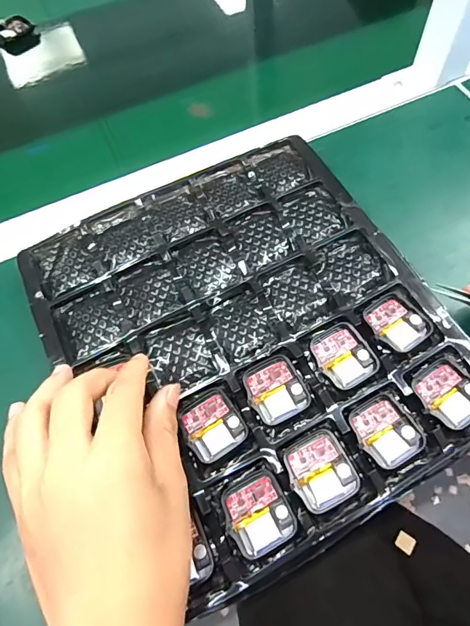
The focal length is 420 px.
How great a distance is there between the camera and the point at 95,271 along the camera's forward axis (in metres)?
0.336

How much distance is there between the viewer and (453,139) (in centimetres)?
40.5

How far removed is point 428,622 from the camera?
368 mm

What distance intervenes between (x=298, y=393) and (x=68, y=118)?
1032 mm

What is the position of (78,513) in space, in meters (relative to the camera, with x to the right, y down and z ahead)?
(-0.069, 0.088, 0.193)

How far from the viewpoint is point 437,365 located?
11.21 inches

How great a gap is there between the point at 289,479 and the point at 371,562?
0.173 meters

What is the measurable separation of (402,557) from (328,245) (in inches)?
11.74

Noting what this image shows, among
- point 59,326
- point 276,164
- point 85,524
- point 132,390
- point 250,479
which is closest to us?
point 85,524

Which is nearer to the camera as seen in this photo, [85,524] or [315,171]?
[85,524]

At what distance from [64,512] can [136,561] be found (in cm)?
3.9

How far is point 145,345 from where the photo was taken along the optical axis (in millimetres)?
311

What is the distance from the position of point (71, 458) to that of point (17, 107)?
3.437ft

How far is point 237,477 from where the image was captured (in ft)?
0.902

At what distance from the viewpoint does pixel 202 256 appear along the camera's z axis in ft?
1.090

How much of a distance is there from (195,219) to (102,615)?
264mm

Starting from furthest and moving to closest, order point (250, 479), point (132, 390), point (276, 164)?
point (276, 164)
point (250, 479)
point (132, 390)

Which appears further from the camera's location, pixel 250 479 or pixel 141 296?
pixel 141 296

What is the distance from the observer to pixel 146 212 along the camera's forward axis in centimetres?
35.6

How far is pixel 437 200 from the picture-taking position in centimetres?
38.7

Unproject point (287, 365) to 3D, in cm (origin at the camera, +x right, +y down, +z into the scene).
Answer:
(3.7, 3.6, 29.0)

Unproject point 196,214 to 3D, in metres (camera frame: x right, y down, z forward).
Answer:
(-0.032, -0.084, 0.350)

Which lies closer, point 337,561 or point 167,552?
point 167,552
